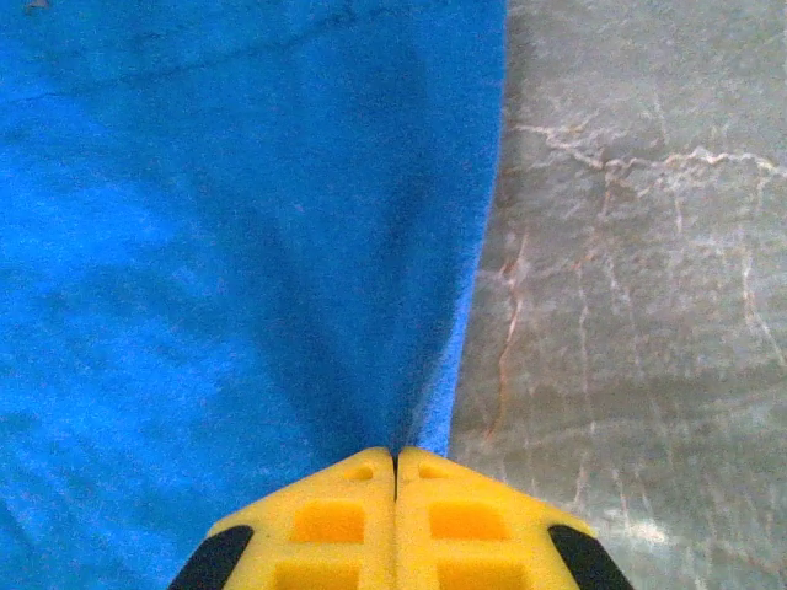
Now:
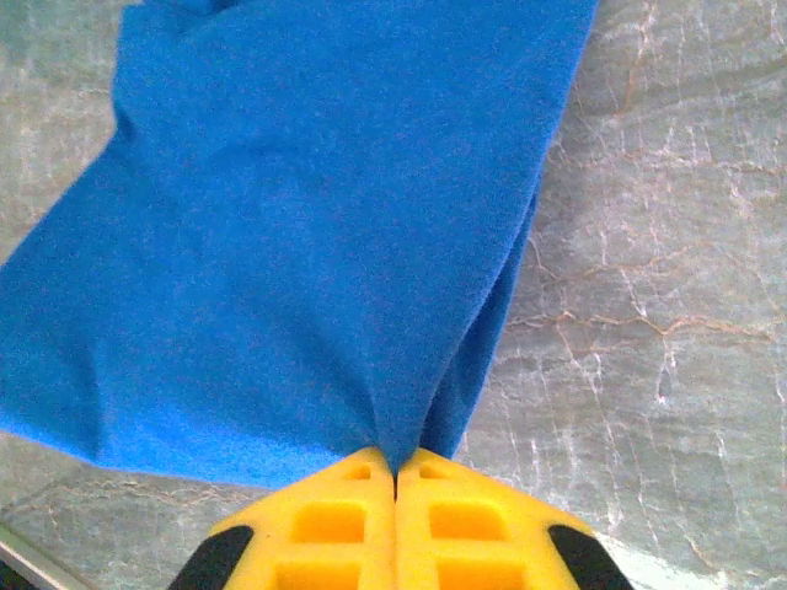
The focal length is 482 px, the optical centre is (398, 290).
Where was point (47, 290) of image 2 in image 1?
out of view
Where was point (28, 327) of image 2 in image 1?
out of view
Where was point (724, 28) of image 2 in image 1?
[658, 299]
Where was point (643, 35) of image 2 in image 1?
[515, 295]
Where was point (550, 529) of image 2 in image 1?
on the gripper
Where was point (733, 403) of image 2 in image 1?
out of view
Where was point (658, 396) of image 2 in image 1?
out of view
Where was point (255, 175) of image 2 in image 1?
out of view
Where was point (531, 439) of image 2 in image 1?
out of view
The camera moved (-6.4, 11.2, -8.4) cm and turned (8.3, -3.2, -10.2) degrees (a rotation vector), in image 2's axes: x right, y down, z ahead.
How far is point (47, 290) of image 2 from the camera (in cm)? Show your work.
Same point in image 1: out of view, so can't triangulate
Estimated depth: about 21.0 cm
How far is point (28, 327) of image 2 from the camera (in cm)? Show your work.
Same point in image 1: out of view, so can't triangulate
Estimated depth: about 20.0 cm
